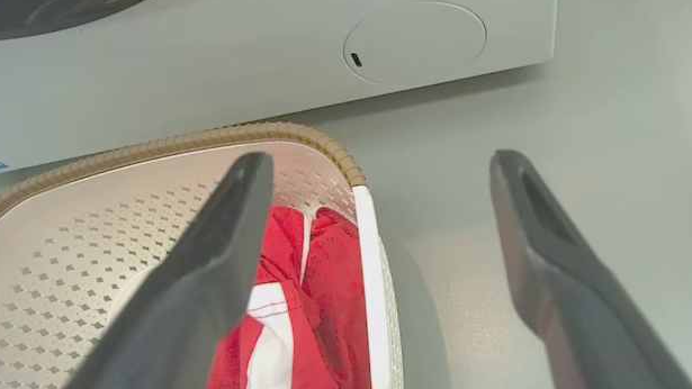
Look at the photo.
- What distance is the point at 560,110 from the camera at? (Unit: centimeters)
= 47.8
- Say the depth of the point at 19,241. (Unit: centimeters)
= 42.3
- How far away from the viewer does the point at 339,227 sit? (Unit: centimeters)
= 38.6
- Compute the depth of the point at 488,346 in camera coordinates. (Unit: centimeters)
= 42.3
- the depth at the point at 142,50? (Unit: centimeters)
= 42.5
